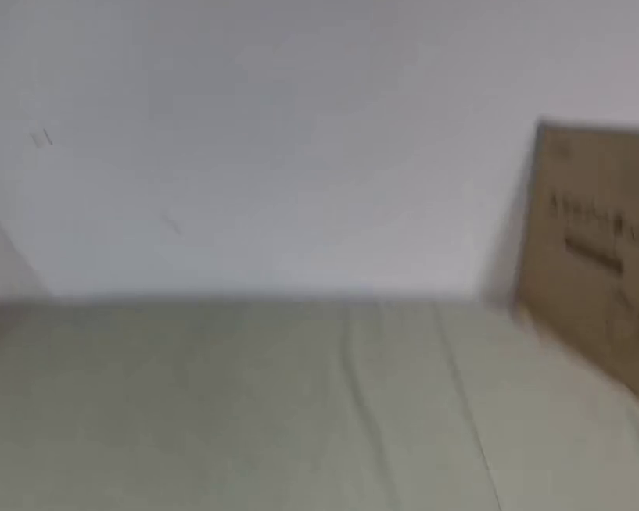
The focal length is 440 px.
- depth reading for the spot at 173,73: 95.0 cm
- the spot at 332,176 camera range: 105.8 cm
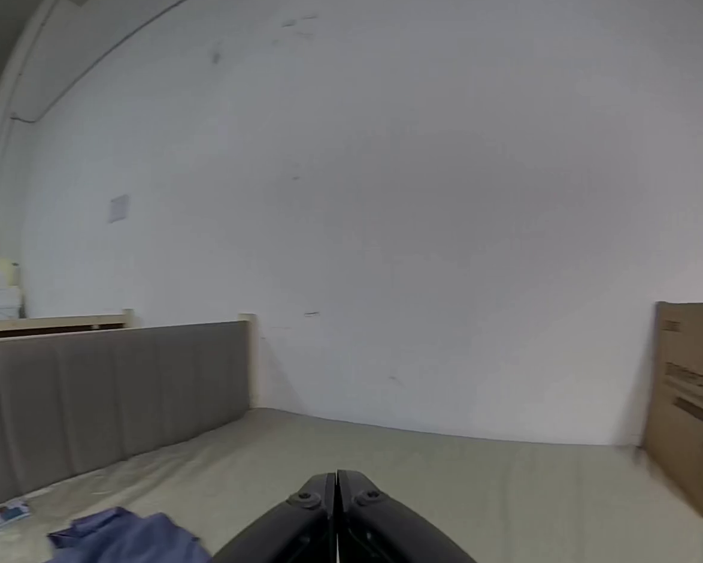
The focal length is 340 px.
- depth reading for the spot at 420,273: 114.7 cm
- the spot at 482,159 camera range: 109.5 cm
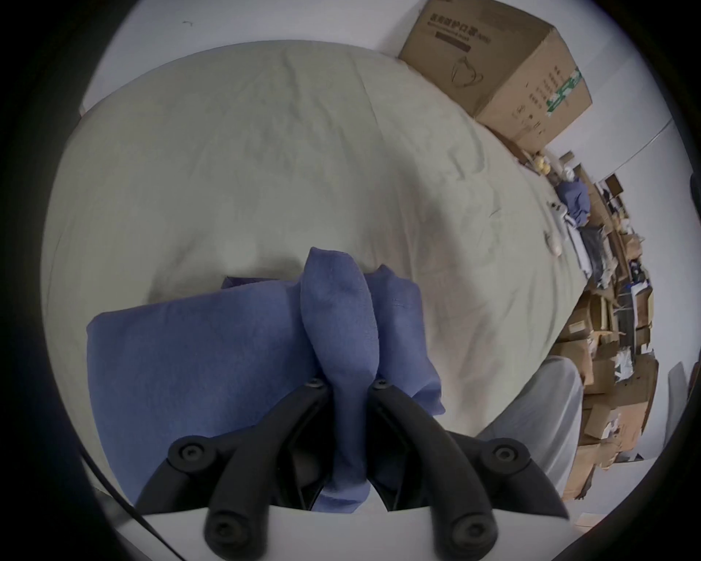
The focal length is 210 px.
- depth reading for the spot at 441,374: 15.9 cm
- the spot at 460,424 camera range: 15.6 cm
